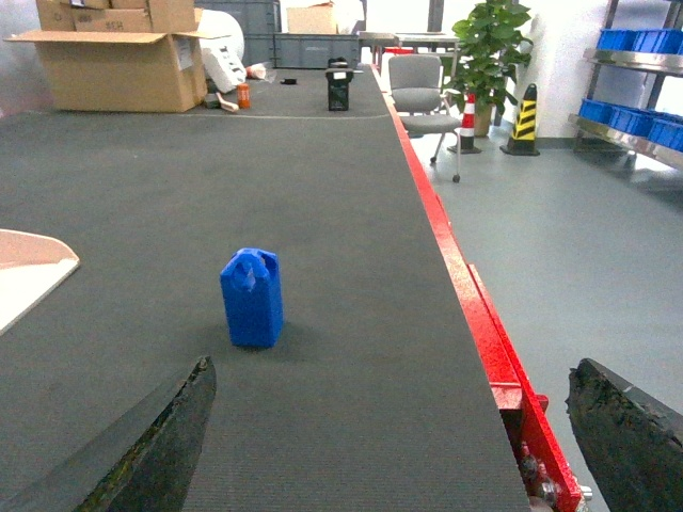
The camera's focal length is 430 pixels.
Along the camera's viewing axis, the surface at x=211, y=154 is 1056 mm out.
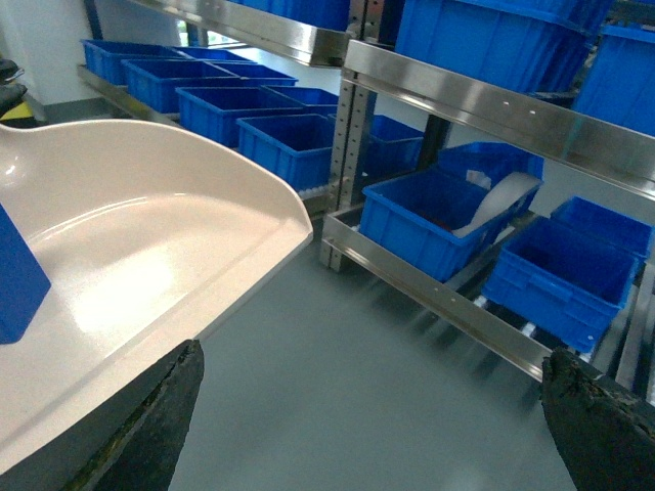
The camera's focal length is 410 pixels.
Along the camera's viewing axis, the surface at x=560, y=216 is 1610 mm out.
